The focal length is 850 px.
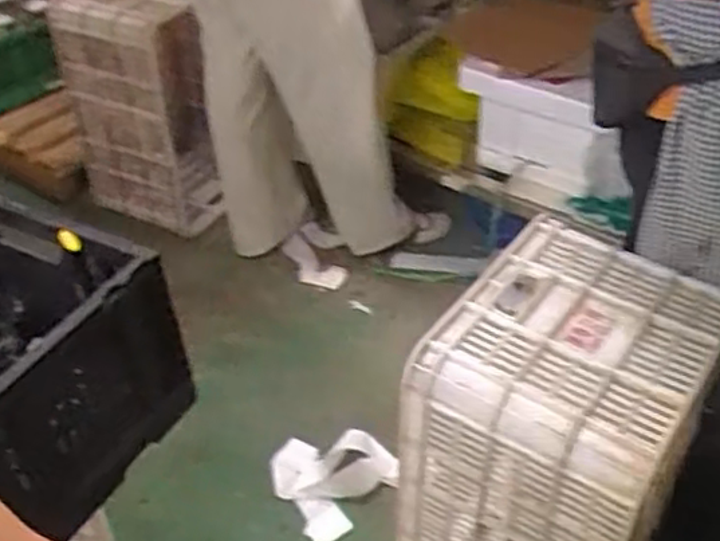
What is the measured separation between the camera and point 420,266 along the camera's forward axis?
231.6 cm

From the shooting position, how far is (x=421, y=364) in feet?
3.622

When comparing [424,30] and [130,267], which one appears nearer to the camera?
[130,267]

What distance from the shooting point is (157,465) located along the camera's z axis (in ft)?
5.691

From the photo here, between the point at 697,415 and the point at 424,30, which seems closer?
the point at 697,415

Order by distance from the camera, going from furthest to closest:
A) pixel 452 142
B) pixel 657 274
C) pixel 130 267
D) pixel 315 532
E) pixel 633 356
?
pixel 452 142, pixel 315 532, pixel 657 274, pixel 633 356, pixel 130 267

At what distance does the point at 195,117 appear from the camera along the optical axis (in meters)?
2.805

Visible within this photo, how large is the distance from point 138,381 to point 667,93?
0.755 meters

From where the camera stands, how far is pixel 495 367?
3.592 feet

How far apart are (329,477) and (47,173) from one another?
1511 millimetres

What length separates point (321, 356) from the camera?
6.757 feet

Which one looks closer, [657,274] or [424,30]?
[657,274]

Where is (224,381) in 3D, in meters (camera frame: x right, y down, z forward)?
(-0.312, 0.256, 1.959)

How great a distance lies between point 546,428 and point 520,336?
15.4cm

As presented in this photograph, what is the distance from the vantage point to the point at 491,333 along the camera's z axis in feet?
3.779

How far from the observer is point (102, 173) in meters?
2.514

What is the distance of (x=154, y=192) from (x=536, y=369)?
1653 millimetres

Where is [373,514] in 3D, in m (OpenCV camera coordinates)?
(0.026, 0.470, 1.645)

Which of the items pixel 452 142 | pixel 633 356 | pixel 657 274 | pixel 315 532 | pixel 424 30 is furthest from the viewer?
pixel 424 30

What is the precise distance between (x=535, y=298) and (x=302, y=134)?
4.210 ft

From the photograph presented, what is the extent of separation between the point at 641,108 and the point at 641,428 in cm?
44.5

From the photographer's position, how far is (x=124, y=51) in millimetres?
2202

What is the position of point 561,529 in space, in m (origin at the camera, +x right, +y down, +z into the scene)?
(0.257, 0.330, 1.091)
